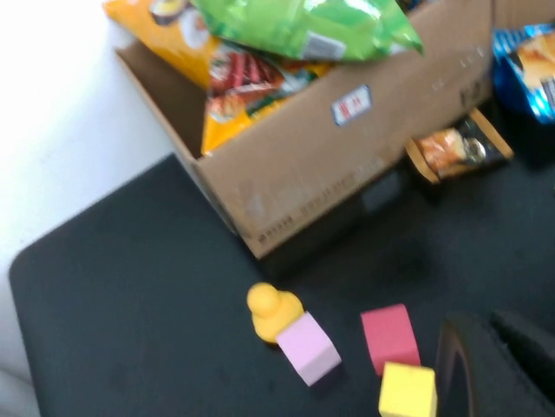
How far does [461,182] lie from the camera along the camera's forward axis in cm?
50.5

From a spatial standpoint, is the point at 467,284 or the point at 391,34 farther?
the point at 467,284

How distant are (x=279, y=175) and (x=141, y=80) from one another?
20.4 cm

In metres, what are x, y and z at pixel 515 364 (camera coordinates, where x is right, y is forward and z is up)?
(0.040, 0.087, -0.025)

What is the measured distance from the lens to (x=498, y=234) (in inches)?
18.20

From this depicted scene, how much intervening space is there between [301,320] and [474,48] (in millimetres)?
298

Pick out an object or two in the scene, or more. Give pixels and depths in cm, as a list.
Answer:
- yellow block (408,392): 39.6 cm
- red block (390,337): 40.7 cm
- pink block (308,348): 41.6 cm
- yellow duck (273,311): 45.2 cm

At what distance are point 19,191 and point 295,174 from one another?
329 millimetres

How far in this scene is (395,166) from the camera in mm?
541

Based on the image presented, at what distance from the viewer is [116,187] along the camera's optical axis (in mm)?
652

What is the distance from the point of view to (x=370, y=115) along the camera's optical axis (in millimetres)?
471

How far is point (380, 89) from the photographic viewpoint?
457 mm

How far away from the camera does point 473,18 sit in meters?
0.465

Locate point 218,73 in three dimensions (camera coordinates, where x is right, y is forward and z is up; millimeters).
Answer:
(-44, 408, 110)

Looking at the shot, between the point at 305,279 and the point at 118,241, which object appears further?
the point at 118,241

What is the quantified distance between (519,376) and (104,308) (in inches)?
20.21

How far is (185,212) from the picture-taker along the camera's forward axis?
1.945 feet

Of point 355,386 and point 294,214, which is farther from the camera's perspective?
point 294,214
